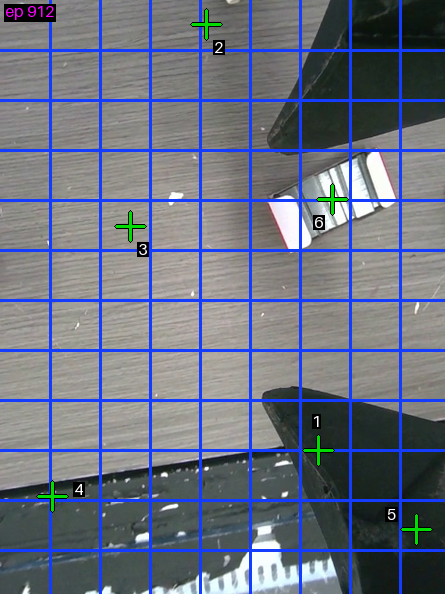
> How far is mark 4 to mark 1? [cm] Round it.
27 centimetres.
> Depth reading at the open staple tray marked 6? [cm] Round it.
24 centimetres.
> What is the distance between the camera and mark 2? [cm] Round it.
21 centimetres.
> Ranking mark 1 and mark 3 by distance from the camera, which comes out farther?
Mark 3.
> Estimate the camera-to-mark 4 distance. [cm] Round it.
30 centimetres.
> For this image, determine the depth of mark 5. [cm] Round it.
7 centimetres.
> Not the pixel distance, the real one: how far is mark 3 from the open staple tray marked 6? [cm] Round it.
13 centimetres.
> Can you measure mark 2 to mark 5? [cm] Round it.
25 centimetres.
